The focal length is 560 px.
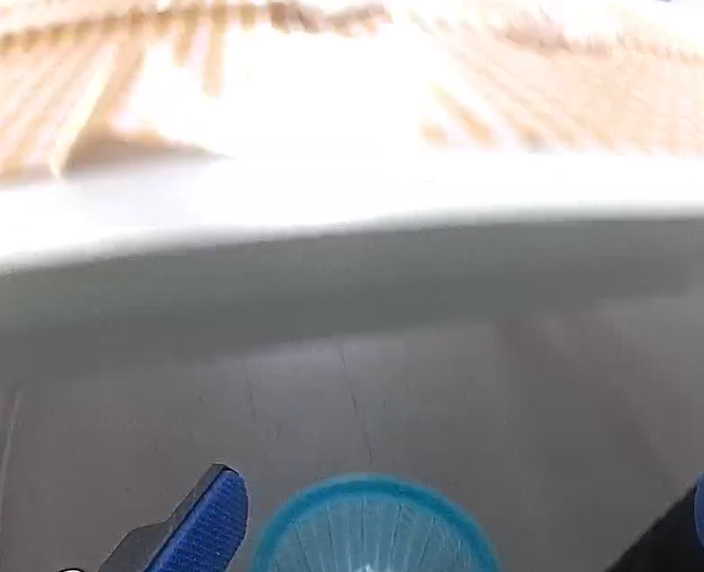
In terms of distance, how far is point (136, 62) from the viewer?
0.908 feet

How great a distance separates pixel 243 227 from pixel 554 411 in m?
1.02

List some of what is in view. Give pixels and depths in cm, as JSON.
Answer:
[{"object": "white table", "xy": [318, 255], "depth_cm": 15.7}, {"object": "tan woven mat", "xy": [318, 82], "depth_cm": 25.3}]

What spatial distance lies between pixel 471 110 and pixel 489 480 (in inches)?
32.08

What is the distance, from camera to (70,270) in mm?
141

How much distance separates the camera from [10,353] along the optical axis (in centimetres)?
14.8

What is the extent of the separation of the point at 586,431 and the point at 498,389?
0.20m

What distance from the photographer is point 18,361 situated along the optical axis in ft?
0.49

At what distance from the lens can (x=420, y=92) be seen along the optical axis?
253 millimetres

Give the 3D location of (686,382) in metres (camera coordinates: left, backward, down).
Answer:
(-0.764, -1.102, 0.221)

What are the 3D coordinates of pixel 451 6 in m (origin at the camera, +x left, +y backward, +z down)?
(-0.085, -0.488, -0.273)

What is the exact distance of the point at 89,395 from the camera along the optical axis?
1.03 m

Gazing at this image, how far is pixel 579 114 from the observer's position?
10.01 inches

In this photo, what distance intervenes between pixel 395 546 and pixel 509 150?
619 millimetres

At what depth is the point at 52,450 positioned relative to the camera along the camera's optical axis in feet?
3.00

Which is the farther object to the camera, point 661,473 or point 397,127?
point 661,473

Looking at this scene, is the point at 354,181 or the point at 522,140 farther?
the point at 522,140

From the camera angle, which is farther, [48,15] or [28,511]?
[28,511]
